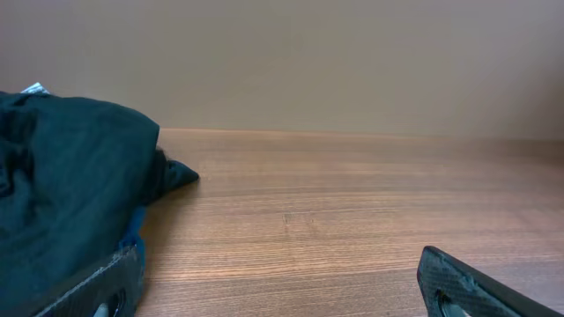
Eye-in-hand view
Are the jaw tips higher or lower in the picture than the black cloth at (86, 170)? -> Lower.
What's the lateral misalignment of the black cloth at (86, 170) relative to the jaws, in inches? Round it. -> 8 inches to the left.
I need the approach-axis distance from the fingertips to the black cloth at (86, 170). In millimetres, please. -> 177 millimetres.
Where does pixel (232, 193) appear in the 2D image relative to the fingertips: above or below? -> Above.
